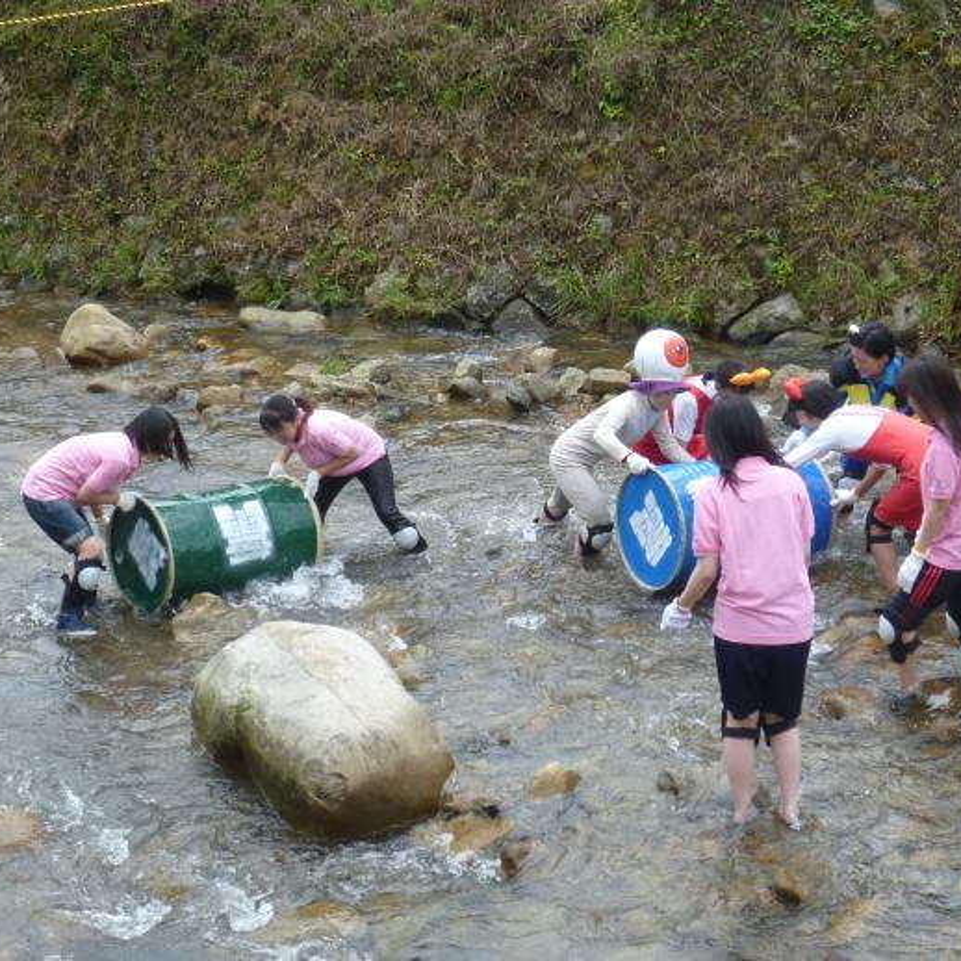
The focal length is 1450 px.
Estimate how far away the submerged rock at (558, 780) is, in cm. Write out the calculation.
Endpoints: (530, 783), (581, 778)
True size ≈ 22.8 cm
Size in pixels = √((581 − 530)² + (783 − 778)²) = 51 px
Depth = focal length × true size / size in pixels = 1450 × 22.8 / 51 = 648.2 cm
